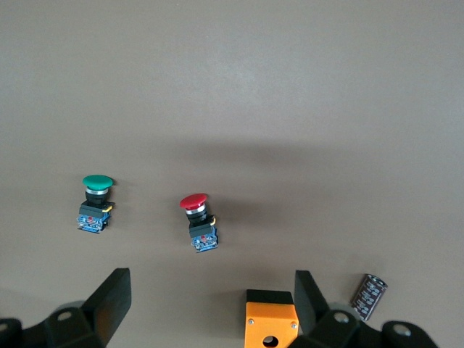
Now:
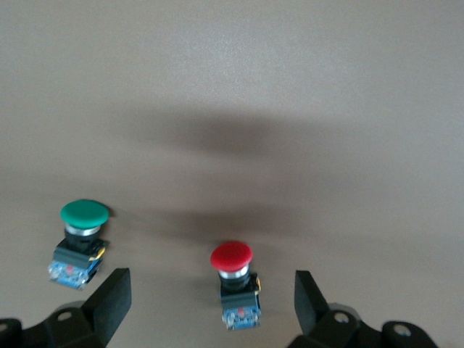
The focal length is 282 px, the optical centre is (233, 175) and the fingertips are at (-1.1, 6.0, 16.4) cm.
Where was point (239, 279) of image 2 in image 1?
[198, 213]
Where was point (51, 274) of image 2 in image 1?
[79, 224]
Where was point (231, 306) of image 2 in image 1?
[196, 234]
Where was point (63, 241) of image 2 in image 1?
[85, 201]
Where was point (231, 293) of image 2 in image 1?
[195, 225]
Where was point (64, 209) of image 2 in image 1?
[84, 178]
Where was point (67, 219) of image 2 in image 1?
[86, 183]
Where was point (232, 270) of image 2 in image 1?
[193, 208]
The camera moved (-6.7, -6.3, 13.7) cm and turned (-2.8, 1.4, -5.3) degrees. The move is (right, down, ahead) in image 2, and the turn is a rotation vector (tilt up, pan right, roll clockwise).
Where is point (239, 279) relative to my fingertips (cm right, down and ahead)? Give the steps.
Same point in image 1: (198, 213)
Lens distortion: small
Without the rotation = (198, 213) rotated by (2.8, -1.4, 5.3) degrees = (188, 195)
Disparity in y = 195 − 279 = -84 px
Pixels from centre = 195 − 175 = 20 px
Depth = (focal length × move down − pixels from centre × move ahead) ÷ disparity = (282 × (-6.3) − 20 × 13.7) ÷ (-84) = (-1776.6 − 274) ÷ (-84) = -2050.6 ÷ (-84) = 24.4 cm
Right of the camera = (x − centre x) × depth ÷ focal length = (239 − 233) × 24.4 ÷ 282 = 0.5 cm
Down from the camera = (y − centre y) × depth ÷ focal length = (279 − 175) × 24.4 ÷ 282 = 9.0 cm
From the fingertips = (right, down, depth) − fingertips = (0.5, 9.0, 24.4) − (-1.1, 6.0, 16.4) = (1.6, 3.0, 8.0) cm
Between the fingers? no
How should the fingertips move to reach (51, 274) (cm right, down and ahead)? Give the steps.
Same point in image 1: (79, 224)
Lens distortion: small
Without the rotation = (79, 224) rotated by (2.8, -1.4, 5.3) degrees = (68, 196)
Disparity in y = 196 − 274 = -78 px
Pixels from centre = 196 − 175 = 21 px
Depth = (focal length × move down − pixels from centre × move ahead) ÷ disparity = (282 × (-6.3) − 21 × 13.7) ÷ (-78) = (-1776.6 − 287.7) ÷ (-78) = -2064.3 ÷ (-78) = 26.5 cm
Right of the camera ≈ -17.4 cm
Down from the camera ≈ 9.5 cm
From the fingertips = (right, down, depth) − fingertips = (-17.4, 9.5, 26.5) − (-1.1, 6.0, 16.4) = (-16.3, 3.5, 10.1) cm
Between the fingers? no
